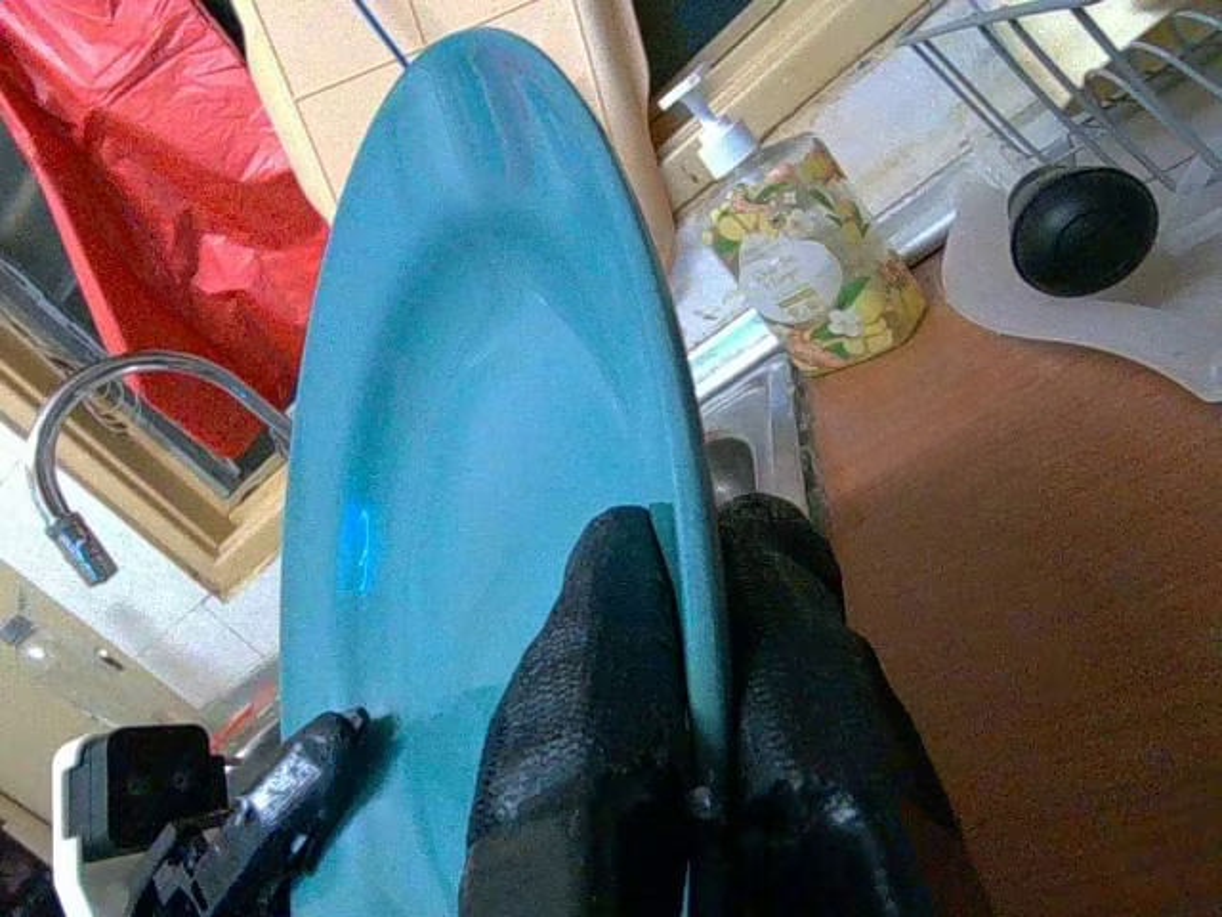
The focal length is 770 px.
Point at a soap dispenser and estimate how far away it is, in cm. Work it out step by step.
Location: (804, 253)
Edges: (686, 79), (872, 355)
Size in the image = sqrt((872 - 686)^2 + (355 - 79)^2) = 333 px
True size ≈ 18.0 cm
Distance from the camera = focal length * true size / size in the image = 770 * 18.0 / 333 = 41.6 cm
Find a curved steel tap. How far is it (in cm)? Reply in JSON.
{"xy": [69, 533], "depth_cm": 58.4}
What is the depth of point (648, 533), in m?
0.08
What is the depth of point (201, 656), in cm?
91.8
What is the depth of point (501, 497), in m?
0.17
